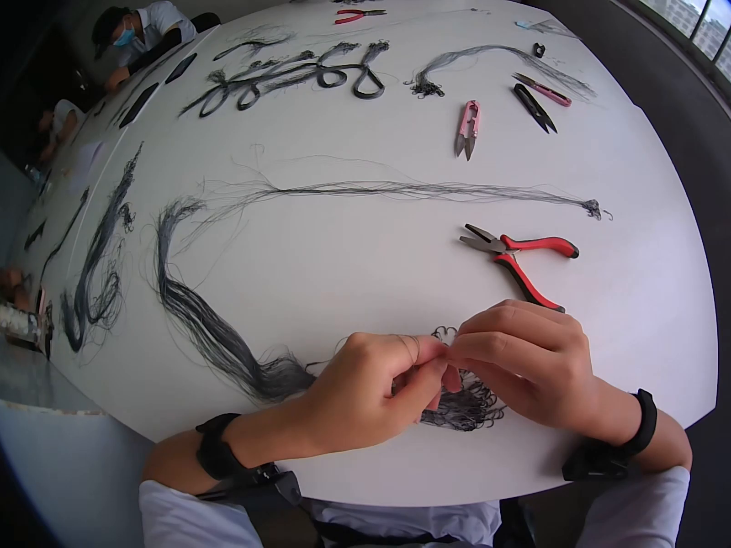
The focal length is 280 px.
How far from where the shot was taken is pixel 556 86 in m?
0.301

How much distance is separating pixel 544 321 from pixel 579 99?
0.430 meters

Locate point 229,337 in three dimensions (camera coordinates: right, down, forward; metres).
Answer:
(-0.134, 0.061, 0.246)

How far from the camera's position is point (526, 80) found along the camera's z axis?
0.308 metres

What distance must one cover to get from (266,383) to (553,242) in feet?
0.969

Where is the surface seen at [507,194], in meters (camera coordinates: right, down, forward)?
(0.143, -0.082, 0.254)

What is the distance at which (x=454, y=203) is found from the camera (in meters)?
0.257

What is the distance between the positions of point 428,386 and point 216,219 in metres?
0.282

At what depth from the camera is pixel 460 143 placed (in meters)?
0.279

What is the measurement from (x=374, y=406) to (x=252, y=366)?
14.8 centimetres

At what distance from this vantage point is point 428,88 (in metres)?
0.313

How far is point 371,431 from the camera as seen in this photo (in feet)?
0.452

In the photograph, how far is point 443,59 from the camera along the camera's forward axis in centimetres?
33.8

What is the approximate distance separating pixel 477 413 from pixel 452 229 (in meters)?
0.164

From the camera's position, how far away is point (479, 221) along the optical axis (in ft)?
0.808

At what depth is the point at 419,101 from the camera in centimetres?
30.6

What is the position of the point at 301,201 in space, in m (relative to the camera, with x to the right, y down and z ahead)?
(-0.067, -0.075, 0.279)
